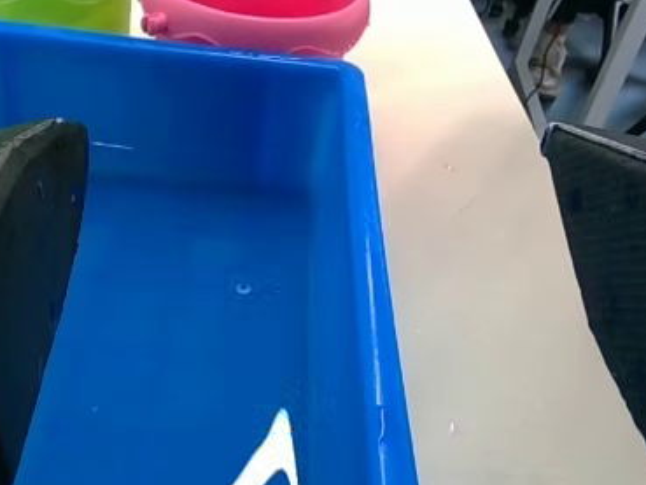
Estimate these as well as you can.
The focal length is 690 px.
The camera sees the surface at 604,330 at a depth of 9 centimetres.
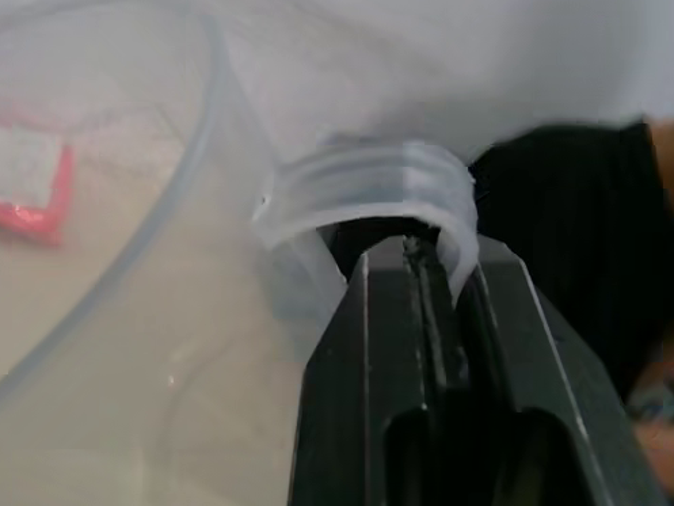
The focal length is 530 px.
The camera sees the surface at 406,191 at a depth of 8 centimetres.
